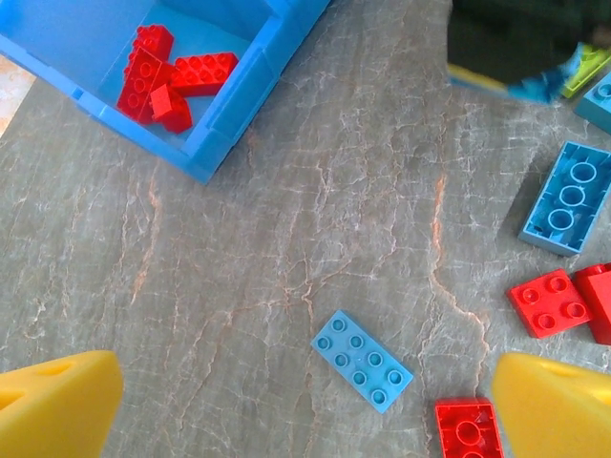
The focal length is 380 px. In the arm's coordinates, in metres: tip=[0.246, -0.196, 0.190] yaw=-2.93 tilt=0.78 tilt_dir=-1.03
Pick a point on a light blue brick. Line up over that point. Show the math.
Light blue brick: at (374, 372)
Where the gripper would land: (386, 347)
Offset right in the image: about -0.008 m
Offset up in the image: about -0.016 m
Image right, in the arm's axes = (cos(yaw), sin(yaw)) = (cos(-2.93), sin(-2.93)) = (-0.978, -0.210)
Image up, in the arm's axes = (-sin(yaw), cos(yaw)) = (0.210, -0.978)
Move = offset right * image right + offset up * image up = -0.008 * (-0.978, -0.210) + (-0.016) * (0.210, -0.978) = (0.004, 0.017) m
New position = tip + move = (0.246, -0.196) + (0.004, 0.017) = (0.250, -0.179) m
Length of the move = sqrt(0.004^2 + 0.017^2) = 0.017 m
Lined up already (within 0.02 m)? 0.017 < 0.02, so yes
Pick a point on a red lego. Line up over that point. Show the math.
Red lego: at (550, 305)
Where the gripper would land: (386, 347)
Offset right in the image: about 0.096 m
Offset up in the image: about 0.023 m
Image right, in the arm's axes = (cos(yaw), sin(yaw)) = (cos(-2.93), sin(-2.93)) = (-0.978, -0.210)
Image up, in the arm's axes = (-sin(yaw), cos(yaw)) = (0.210, -0.978)
Move = offset right * image right + offset up * image up = 0.096 * (-0.978, -0.210) + 0.023 * (0.210, -0.978) = (-0.089, -0.043) m
New position = tip + move = (0.246, -0.196) + (-0.089, -0.043) = (0.157, -0.239) m
Length of the move = sqrt((-0.089)^2 + (-0.043)^2) = 0.099 m
Lined up already (within 0.02 m)? 0.099 >= 0.02, so no
